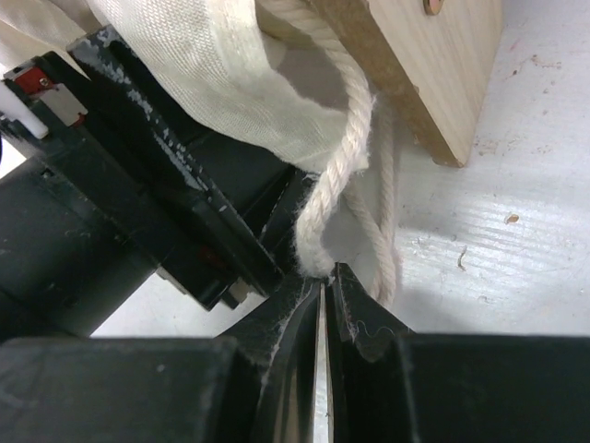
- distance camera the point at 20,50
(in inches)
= 6.9
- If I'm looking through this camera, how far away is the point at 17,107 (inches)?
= 4.0
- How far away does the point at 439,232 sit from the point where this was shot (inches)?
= 7.2
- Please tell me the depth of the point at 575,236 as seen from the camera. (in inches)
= 6.1
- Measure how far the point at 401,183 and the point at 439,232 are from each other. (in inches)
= 1.2
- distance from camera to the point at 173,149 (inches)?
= 4.7
